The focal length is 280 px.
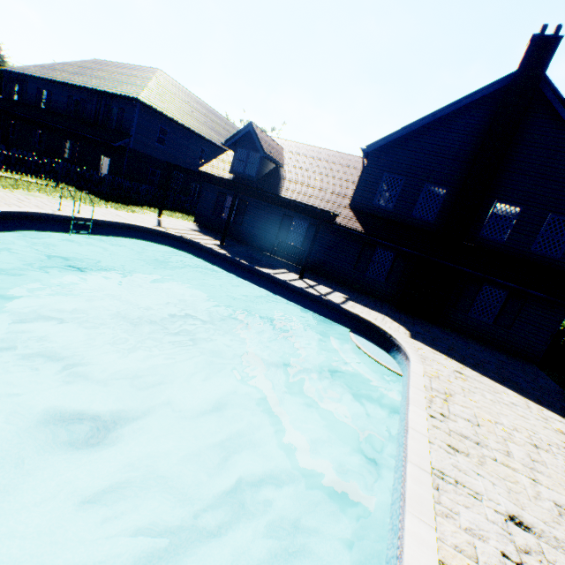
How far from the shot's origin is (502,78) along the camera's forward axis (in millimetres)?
11688

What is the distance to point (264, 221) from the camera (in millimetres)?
17375

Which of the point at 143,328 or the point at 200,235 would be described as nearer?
the point at 143,328

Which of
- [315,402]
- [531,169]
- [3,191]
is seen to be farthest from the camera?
[531,169]

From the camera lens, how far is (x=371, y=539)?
13.3ft

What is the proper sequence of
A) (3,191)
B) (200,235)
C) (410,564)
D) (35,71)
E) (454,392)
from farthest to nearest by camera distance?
(35,71) > (200,235) > (3,191) > (454,392) > (410,564)

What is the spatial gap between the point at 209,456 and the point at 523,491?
5.26 meters

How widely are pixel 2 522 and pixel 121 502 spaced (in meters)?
1.43

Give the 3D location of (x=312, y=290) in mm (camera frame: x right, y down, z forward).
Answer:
(1222, 347, 11672)

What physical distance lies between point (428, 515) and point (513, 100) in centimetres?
1523

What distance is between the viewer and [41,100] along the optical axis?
2614 cm

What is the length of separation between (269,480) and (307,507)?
0.86 m

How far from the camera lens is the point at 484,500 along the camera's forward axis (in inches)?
142

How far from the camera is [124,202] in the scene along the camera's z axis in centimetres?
1844

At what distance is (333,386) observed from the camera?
7.97 m

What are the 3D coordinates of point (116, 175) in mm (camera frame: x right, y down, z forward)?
(-13229, -8573, 22578)

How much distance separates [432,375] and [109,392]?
7.76 meters

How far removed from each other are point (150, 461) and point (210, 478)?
3.84ft

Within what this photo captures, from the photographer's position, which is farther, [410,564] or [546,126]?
[546,126]

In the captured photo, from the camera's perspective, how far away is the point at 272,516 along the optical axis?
16.7ft

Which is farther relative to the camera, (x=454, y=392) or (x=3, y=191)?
(x=3, y=191)

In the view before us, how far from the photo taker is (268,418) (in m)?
7.05

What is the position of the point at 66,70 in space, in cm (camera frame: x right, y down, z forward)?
(-2061, -2027, 2697)
